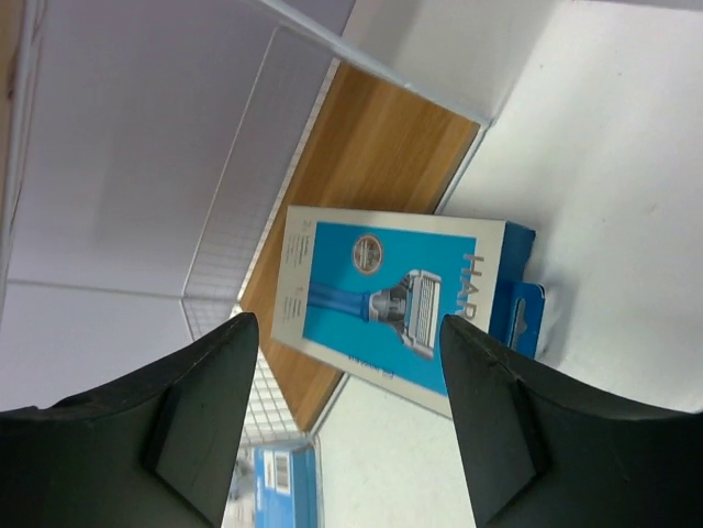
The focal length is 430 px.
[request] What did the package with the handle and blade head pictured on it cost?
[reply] I can't tell its price from this photo.
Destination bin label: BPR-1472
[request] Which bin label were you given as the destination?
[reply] BPR-1472
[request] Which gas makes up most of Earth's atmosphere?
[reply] Nitrogen
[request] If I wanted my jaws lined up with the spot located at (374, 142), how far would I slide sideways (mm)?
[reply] right by 23 millimetres
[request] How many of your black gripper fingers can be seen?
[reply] Two fingers
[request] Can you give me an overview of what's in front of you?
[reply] A boxed razor with a blue front panel lies on a pale surface, partly over a strip of wood-grain board. White wire mesh and clear panels run along the left, with another blue package partly visible at the bottom. My black gripper fingers reach in from the lower edge.
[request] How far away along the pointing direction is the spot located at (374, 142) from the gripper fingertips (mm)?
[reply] about 223 millimetres
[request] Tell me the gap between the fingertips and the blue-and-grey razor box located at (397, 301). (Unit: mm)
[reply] about 123 millimetres
